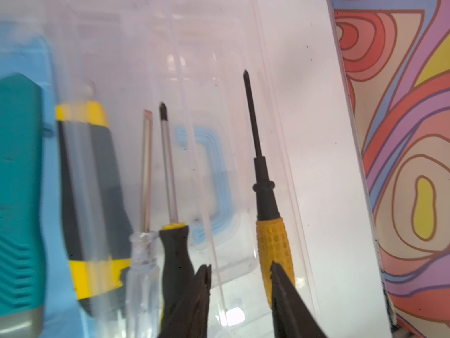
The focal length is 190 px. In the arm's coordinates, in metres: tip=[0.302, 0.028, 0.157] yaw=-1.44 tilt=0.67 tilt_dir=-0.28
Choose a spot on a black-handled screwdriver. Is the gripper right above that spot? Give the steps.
Black-handled screwdriver: at (175, 255)
Going straight down, the gripper lands at: (198, 226)
Offset right in the picture ~ -0.028 m
Offset up in the picture ~ 0.003 m
Picture right, in the arm's axes = (cos(yaw), sin(yaw)) = (cos(-1.44), sin(-1.44)) = (0.130, -0.991)
Picture up, in the arm's axes = (-sin(yaw), cos(yaw)) = (0.991, 0.130)
Move = offset right * picture right + offset up * picture up = -0.028 * (0.130, -0.991) + 0.003 * (0.991, 0.130) = (-0.001, 0.028) m
Target = tip + move = (0.302, 0.028) + (-0.001, 0.028) = (0.301, 0.056) m
Distance to move = sqrt((-0.001)**2 + 0.028**2) = 0.028 m
Lined up (within 0.02 m)? 0.028 >= 0.02, so no
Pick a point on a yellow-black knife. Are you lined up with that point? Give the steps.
Yellow-black knife: at (108, 191)
Going straight down, the gripper lands at: (198, 226)
Offset right in the picture ~ -0.074 m
Offset up in the picture ~ 0.038 m
Picture right, in the arm's axes = (cos(yaw), sin(yaw)) = (cos(-1.44), sin(-1.44)) = (0.130, -0.991)
Picture up, in the arm's axes = (-sin(yaw), cos(yaw)) = (0.991, 0.130)
Move = offset right * picture right + offset up * picture up = -0.074 * (0.130, -0.991) + 0.038 * (0.991, 0.130) = (0.028, 0.078) m
Target = tip + move = (0.302, 0.028) + (0.028, 0.078) = (0.330, 0.106) m
Distance to move = sqrt(0.028**2 + 0.078**2) = 0.083 m
Lined up (within 0.02 m)? 0.083 >= 0.02, so no
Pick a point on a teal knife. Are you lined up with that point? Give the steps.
Teal knife: at (9, 172)
Going straight down, the gripper lands at: (198, 226)
Offset right in the picture ~ -0.131 m
Offset up in the picture ~ 0.049 m
Picture right, in the arm's axes = (cos(yaw), sin(yaw)) = (cos(-1.44), sin(-1.44)) = (0.130, -0.991)
Picture up, in the arm's axes = (-sin(yaw), cos(yaw)) = (0.991, 0.130)
Move = offset right * picture right + offset up * picture up = -0.131 * (0.130, -0.991) + 0.049 * (0.991, 0.130) = (0.032, 0.136) m
Target = tip + move = (0.302, 0.028) + (0.032, 0.136) = (0.334, 0.164) m
Distance to move = sqrt(0.032**2 + 0.136**2) = 0.140 m
Lined up (within 0.02 m)? 0.140 >= 0.02, so no
